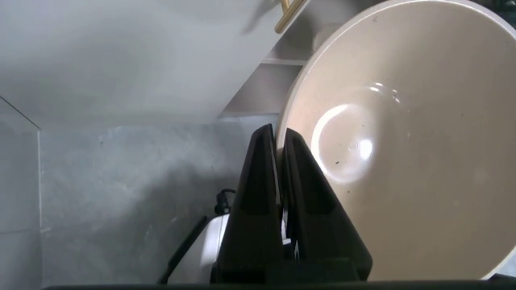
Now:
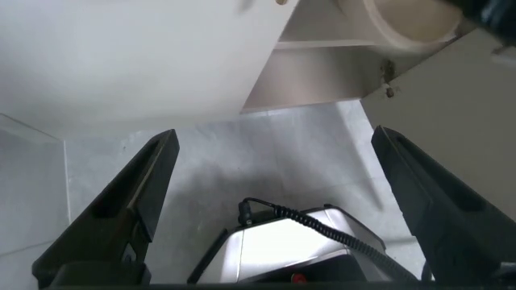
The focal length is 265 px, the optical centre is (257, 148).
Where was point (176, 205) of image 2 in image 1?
[151, 200]
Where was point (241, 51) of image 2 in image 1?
[235, 61]
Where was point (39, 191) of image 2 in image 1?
[17, 179]
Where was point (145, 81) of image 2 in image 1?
[149, 79]
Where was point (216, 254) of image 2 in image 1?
[194, 241]
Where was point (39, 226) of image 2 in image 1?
[16, 214]
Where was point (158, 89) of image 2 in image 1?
[156, 88]
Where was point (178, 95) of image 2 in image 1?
[171, 94]
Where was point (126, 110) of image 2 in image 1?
[119, 105]
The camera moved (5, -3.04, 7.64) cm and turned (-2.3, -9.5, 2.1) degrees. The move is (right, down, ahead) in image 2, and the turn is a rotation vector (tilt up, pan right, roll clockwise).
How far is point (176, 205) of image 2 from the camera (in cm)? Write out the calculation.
Match in image 1: (151, 200)
Lens distortion: small
Without the rotation = (151, 200) rotated by (2.3, 9.5, -2.1) degrees = (201, 190)
Disparity in x = 201 - 176 = 25 px
Pixels from centre = 201 - 257 = -56 px
Depth = (focal length * move right - pixels from centre * move ahead) / disparity = (265 * 5 - (-56) * 7.64) / 25 = (1325 - (-427.84)) / 25 = 1752.84 / 25 = 70.1 cm
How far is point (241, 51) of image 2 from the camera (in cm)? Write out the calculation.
Match in image 1: (235, 61)
Lens distortion: small
Without the rotation = (235, 61) rotated by (2.3, 9.5, -2.1) degrees = (276, 49)
Disparity in x = 276 - 241 = 35 px
Pixels from centre = 276 - 257 = 19 px
Depth = (focal length * move right - pixels from centre * move ahead) / disparity = (265 * 5 - 19 * 7.64) / 35 = (1325 - 145.16) / 35 = 1179.84 / 35 = 33.7 cm
